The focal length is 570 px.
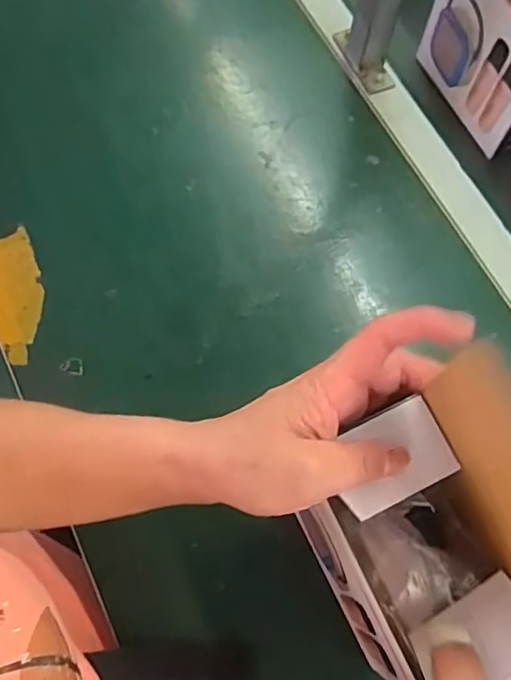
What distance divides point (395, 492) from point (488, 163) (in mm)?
395

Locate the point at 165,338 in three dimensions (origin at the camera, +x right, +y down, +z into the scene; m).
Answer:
(-0.073, -0.001, 0.474)

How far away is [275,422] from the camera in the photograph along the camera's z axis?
28.5 cm

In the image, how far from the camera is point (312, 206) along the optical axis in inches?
20.81

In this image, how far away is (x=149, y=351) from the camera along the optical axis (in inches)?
18.49

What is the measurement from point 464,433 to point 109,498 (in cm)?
20.4

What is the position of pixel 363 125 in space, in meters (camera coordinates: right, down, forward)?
(0.106, -0.206, 0.560)

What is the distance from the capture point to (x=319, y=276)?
0.494 meters

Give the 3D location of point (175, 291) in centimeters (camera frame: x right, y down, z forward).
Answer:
(-6.8, -4.0, 49.0)

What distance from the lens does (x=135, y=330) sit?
476mm

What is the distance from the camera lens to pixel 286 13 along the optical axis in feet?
2.066

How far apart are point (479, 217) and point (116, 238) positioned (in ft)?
1.093

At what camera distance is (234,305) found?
48.4 cm

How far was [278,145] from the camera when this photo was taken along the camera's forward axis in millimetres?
552

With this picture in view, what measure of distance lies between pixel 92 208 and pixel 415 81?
35.3 centimetres

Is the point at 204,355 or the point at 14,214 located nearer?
the point at 204,355

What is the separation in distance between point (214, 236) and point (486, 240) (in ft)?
0.815

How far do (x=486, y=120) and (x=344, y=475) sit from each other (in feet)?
1.379

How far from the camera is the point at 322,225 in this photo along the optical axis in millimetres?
521

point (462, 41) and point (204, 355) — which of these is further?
point (462, 41)
